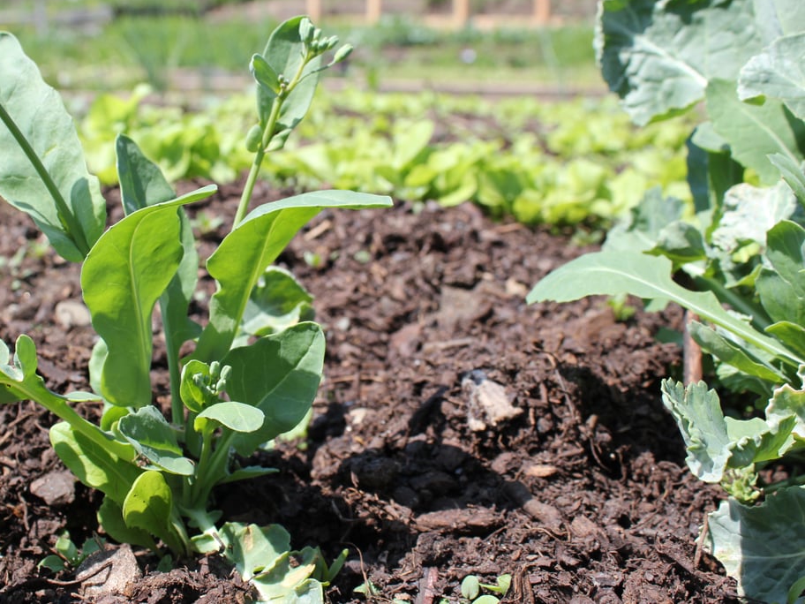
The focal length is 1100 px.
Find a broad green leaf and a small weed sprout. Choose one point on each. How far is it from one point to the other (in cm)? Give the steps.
Broad green leaf: pixel (644, 286), depth ≈ 66.1 cm
Small weed sprout: pixel (69, 553), depth ≈ 63.8 cm
Difference in the image plane ≈ 37.3 cm
Depth difference = 66.1 - 63.8 = 2.3 cm
Distance = √(difference in the image plane² + depth difference²) = √(37.3² + 2.3²) = 37.4 cm
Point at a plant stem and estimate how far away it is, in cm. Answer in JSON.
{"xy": [41, 170], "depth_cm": 59.7}
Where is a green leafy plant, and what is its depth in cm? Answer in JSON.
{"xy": [127, 292], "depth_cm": 59.3}
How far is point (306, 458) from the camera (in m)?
0.73
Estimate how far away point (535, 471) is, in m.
0.70
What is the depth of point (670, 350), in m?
0.80
